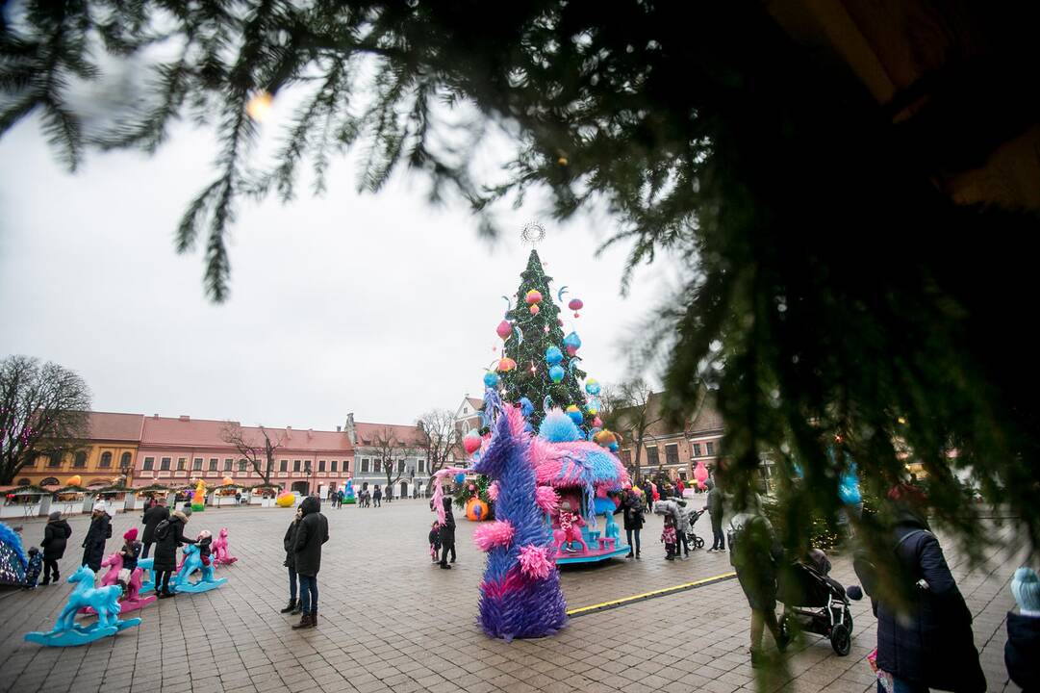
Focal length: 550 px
### Can you tell how far the person in black coat at pixel (925, 617) is from the camera, in feet? Roughly is fine. Don't use digits.
Fourteen feet.

### Looking at the picture, what's the actual width of the person in black coat at pixel (925, 617), in feet? Roughly is fine. Don't use digits.
Two feet.

